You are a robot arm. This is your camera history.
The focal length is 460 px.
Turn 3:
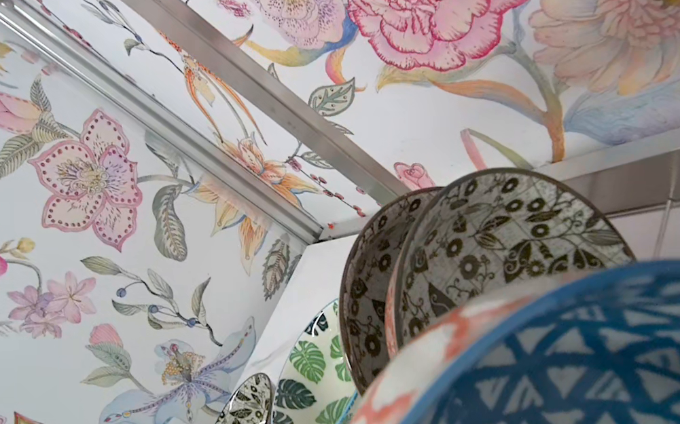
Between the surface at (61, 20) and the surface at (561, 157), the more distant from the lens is the surface at (61, 20).
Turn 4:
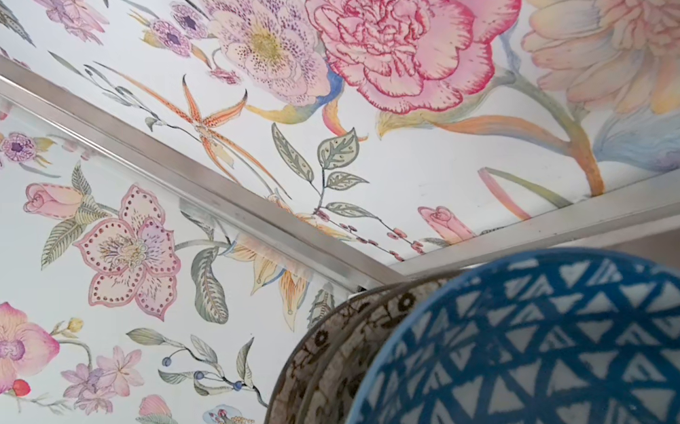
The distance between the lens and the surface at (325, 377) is 140 millimeters.
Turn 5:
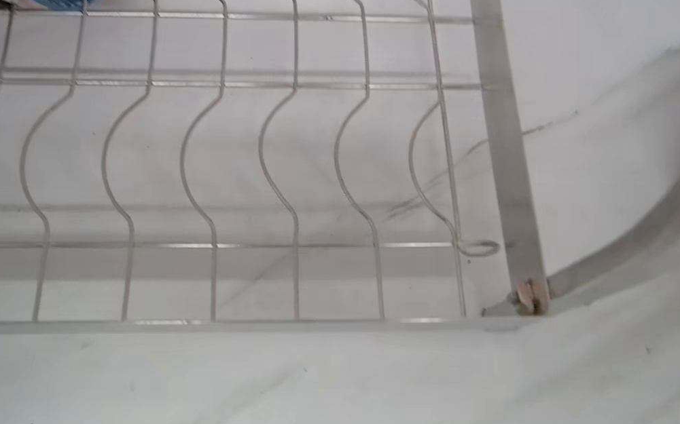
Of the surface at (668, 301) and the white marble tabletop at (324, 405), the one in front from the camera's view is the white marble tabletop at (324, 405).
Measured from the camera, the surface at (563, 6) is 329 millimeters away.
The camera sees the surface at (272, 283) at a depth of 244 millimeters.
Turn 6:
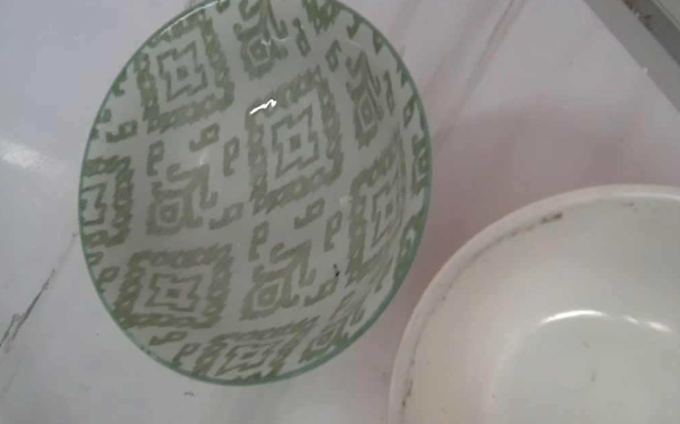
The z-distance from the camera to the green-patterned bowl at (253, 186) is 192 millimeters.
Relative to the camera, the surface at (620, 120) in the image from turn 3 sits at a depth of 327 millimeters.
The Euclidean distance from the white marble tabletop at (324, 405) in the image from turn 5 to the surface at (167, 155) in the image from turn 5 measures 153 millimeters.
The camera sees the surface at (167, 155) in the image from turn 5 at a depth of 254 millimeters.
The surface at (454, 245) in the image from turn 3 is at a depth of 210 millimeters.
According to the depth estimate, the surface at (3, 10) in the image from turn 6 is 258 millimeters from the camera.
